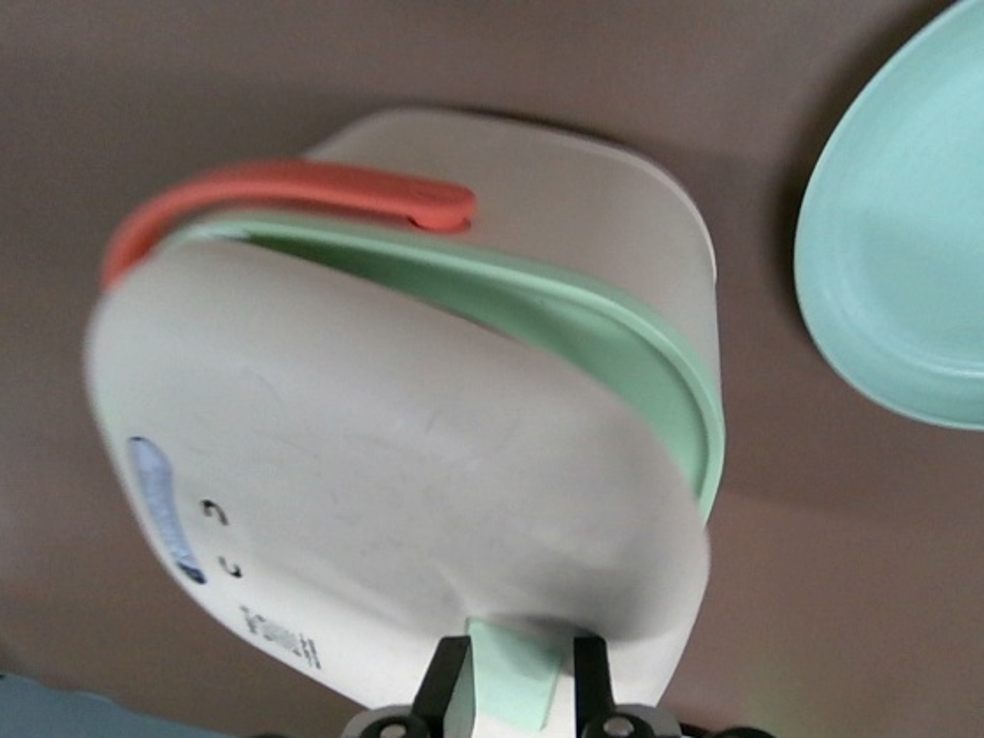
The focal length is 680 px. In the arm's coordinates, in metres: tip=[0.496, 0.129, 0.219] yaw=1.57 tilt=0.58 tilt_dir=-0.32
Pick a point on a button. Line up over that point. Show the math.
Button: pixel (520, 665)
Where the gripper would land: (529, 646)
Offset right in the image: about -0.002 m
Offset up in the image: about -0.007 m
Image right, in the arm's axes = (cos(yaw), sin(yaw)) = (cos(1.57), sin(1.57)) = (0.001, 1.000)
Image up, in the arm's axes = (-sin(yaw), cos(yaw)) = (-1.000, 0.001)
Move = offset right * image right + offset up * image up = -0.002 * (0.001, 1.000) + (-0.007) * (-1.000, 0.001) = (0.007, -0.002) m
Goal = tip + move = (0.496, 0.129) + (0.007, -0.002) = (0.503, 0.127) m
Length of the move = sqrt(0.007^2 + (-0.002)^2) = 0.007 m
Lined up to begin with (within 0.02 m)? 0.007 < 0.02, so yes
